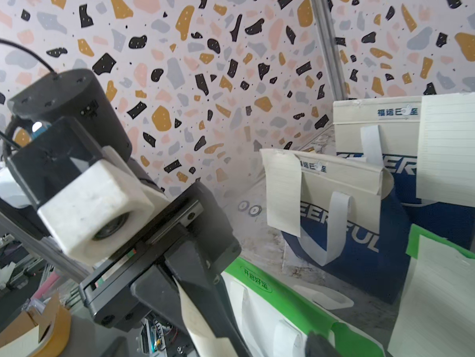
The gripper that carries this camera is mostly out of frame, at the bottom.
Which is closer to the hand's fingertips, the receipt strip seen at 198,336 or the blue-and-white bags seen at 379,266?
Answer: receipt strip
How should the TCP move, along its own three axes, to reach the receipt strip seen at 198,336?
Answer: 0.5 inches to the left, then 1.2 inches down, then 1.1 inches forward
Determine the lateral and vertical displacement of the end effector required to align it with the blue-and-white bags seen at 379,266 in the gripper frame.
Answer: 8.7 inches to the right, then 6.2 inches down
